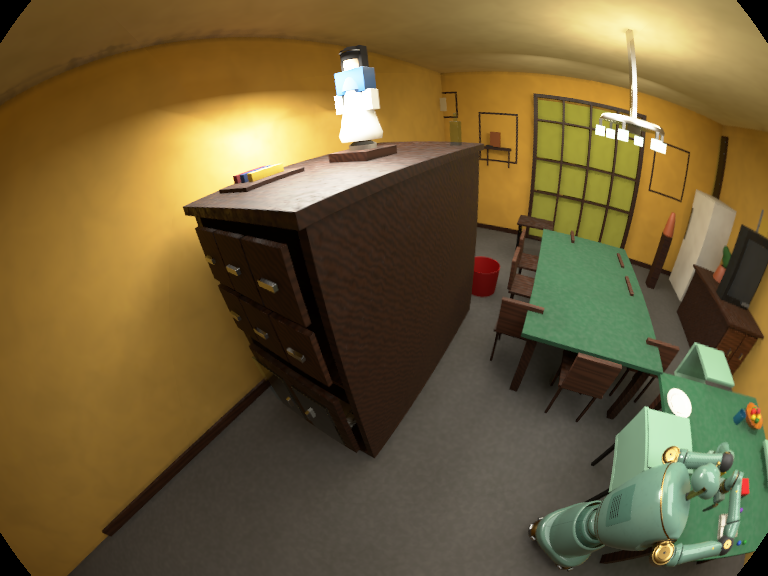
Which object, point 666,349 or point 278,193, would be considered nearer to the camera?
point 278,193

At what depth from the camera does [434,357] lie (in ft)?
7.911

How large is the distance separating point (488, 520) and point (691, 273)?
467.6 cm

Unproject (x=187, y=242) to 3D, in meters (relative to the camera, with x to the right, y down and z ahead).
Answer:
(-1.380, -0.319, 1.566)

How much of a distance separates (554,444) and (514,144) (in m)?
4.552

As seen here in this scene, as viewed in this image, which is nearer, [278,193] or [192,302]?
[278,193]

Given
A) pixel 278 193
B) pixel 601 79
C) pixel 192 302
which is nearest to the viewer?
pixel 278 193

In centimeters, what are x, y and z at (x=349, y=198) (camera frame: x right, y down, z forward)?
(-11.9, -31.0, 91.0)

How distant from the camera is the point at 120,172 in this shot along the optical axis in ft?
3.299

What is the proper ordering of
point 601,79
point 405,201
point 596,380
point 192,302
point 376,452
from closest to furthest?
point 405,201
point 596,380
point 192,302
point 376,452
point 601,79

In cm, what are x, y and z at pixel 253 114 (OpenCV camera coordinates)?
(-101.9, -135.5, 167.6)

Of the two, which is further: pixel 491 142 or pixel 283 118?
pixel 491 142

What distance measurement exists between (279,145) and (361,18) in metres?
1.299

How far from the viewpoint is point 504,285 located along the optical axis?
3558 mm

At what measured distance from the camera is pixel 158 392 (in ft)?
4.929

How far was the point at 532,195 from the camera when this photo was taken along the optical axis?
4221 millimetres

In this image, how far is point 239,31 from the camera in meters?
1.162

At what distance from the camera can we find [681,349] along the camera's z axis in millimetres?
1968

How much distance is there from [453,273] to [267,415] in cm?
212.8

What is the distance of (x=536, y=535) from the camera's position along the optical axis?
1017mm

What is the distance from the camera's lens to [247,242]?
97.2cm

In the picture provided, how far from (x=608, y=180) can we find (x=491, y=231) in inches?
100.01

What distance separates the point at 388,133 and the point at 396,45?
47.04 inches
